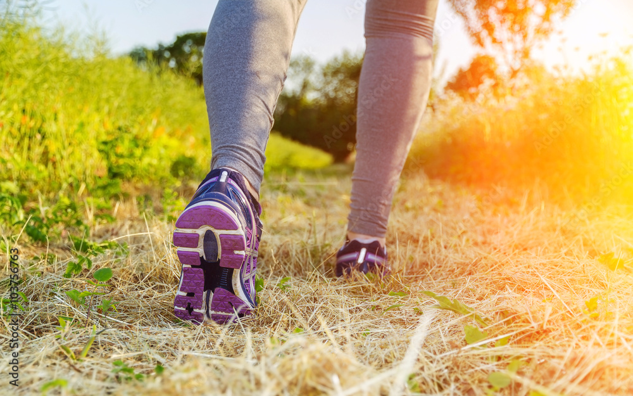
width of the purple running shoe at (218, 250) in mm? Answer in a sentence.
=> It's about 101 mm across.
Which has the lower depth value, the dark shoe at (361, 258) or the purple running shoe at (218, 250)? Answer in a sentence.
=> The purple running shoe is closer.
What's the depth to the purple shoe outsole in mm? Tell me briefly.
=> Estimated at 606 mm.
